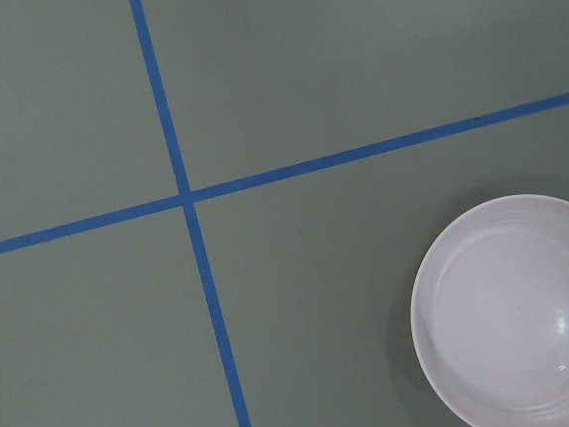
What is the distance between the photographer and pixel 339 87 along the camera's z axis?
41.5cm

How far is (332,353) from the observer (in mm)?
397

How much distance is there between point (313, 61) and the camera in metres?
0.416

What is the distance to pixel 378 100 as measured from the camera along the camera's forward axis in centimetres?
41.4

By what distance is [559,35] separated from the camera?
42.1 centimetres

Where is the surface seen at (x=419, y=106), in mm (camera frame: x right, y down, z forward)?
(122, -97, 414)

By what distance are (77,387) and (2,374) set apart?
0.216 ft

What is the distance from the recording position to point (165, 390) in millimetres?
393

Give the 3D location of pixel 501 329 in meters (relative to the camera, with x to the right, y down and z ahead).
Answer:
(0.188, 0.101, 0.396)

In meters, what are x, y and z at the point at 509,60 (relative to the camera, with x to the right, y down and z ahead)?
(0.206, -0.140, 0.419)

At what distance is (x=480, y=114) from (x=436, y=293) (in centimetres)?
16.6

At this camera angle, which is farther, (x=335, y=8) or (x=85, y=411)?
(x=335, y=8)

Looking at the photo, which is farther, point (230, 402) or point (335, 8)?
point (335, 8)

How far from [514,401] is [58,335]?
39.5cm

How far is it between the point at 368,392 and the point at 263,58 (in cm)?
31.0

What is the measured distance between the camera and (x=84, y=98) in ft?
1.348

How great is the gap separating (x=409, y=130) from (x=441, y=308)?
15.9 cm

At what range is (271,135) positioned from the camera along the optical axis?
411 mm

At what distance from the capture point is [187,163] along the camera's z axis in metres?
0.408

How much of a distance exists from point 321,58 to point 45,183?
0.888 ft
